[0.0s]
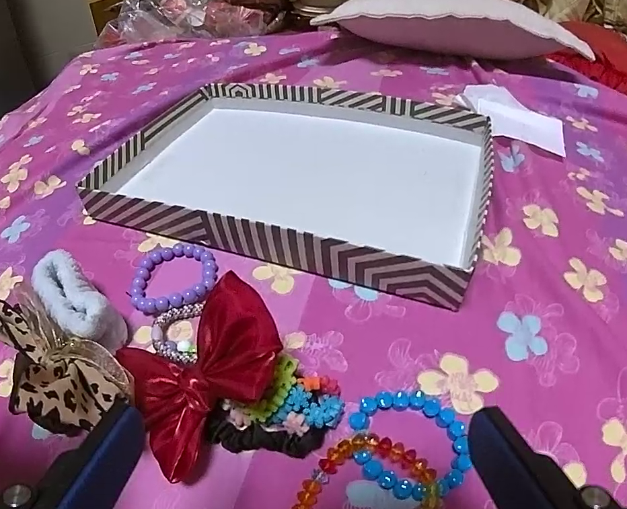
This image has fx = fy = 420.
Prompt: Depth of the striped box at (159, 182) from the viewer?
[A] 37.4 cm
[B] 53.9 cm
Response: A

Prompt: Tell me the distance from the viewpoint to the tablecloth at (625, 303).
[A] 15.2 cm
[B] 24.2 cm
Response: B

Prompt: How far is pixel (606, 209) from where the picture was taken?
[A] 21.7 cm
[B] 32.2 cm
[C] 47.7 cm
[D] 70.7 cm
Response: B

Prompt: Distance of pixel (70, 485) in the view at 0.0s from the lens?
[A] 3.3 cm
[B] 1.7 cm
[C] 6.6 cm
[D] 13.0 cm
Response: C

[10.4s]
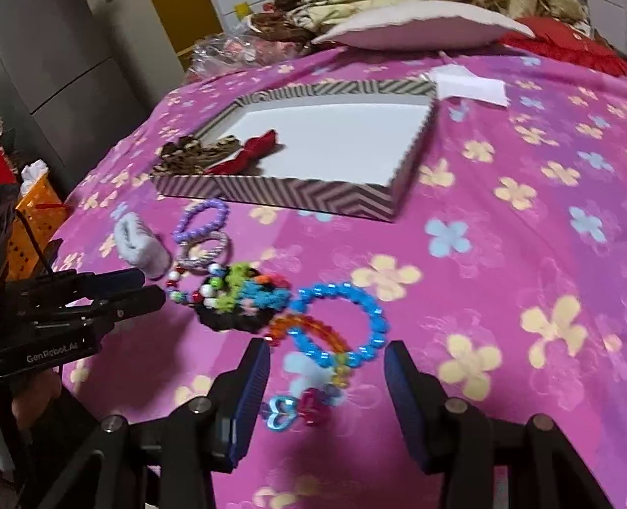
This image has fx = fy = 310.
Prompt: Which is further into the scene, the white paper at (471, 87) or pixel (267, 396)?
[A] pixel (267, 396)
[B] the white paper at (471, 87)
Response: B

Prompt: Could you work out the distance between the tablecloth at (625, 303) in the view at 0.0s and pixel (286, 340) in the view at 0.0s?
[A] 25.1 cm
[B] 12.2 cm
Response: A

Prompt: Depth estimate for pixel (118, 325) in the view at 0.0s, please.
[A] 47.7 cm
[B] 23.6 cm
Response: B

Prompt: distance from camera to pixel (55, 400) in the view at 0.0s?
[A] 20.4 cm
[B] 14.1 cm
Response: B

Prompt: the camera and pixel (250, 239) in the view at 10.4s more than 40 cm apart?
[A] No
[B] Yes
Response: A

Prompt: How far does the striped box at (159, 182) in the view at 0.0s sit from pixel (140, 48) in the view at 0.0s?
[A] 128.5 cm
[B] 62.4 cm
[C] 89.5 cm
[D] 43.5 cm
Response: B

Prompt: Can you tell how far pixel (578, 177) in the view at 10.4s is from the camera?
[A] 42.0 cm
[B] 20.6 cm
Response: B

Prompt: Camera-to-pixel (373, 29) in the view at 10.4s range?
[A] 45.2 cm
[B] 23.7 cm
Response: A

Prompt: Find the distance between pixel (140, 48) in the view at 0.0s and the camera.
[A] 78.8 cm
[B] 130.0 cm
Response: A

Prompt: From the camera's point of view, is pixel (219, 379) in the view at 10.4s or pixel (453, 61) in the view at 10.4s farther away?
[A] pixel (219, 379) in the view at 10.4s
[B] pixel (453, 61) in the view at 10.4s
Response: B

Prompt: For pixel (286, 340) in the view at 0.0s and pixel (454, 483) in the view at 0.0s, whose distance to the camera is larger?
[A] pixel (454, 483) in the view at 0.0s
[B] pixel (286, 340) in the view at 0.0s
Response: B

